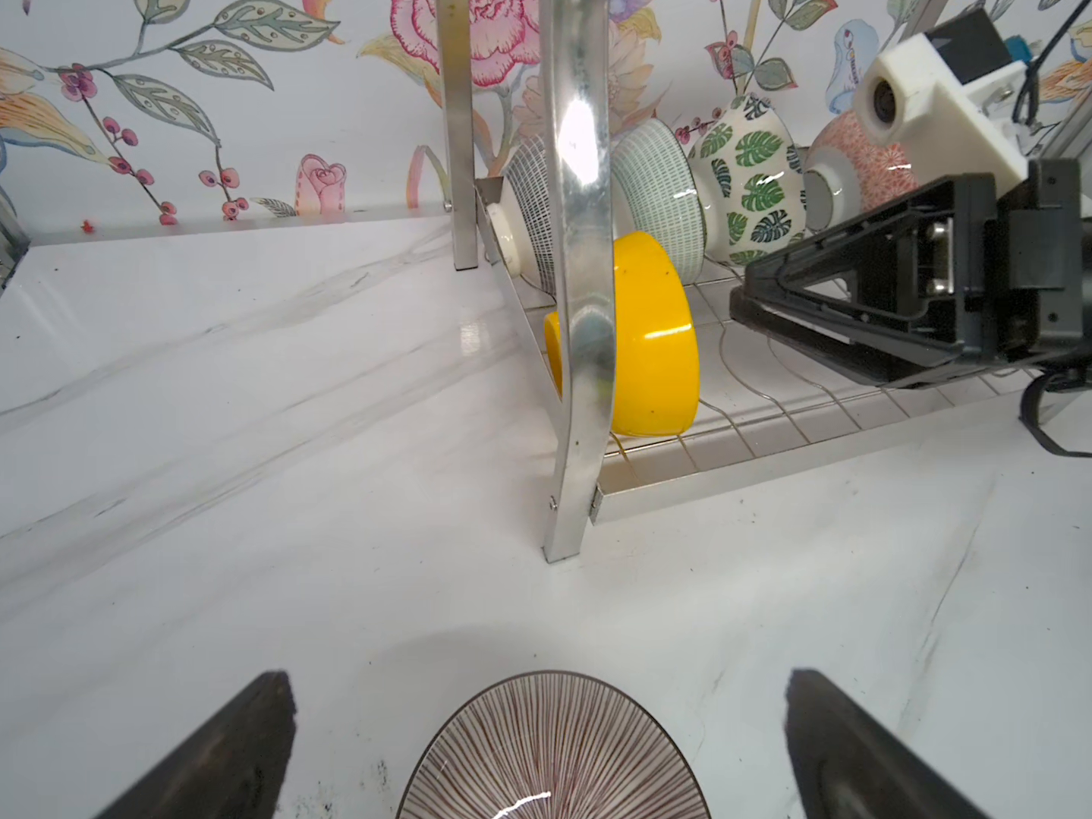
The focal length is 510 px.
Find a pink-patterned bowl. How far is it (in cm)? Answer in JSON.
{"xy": [860, 167], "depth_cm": 38.4}
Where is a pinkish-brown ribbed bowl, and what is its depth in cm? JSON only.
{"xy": [552, 789], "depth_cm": 22.2}
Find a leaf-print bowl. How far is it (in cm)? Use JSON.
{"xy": [750, 182], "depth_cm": 34.8}
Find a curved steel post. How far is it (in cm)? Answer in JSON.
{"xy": [580, 285], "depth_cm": 18.0}
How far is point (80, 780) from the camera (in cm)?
22.6
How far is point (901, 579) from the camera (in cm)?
30.7
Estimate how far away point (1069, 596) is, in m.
0.31
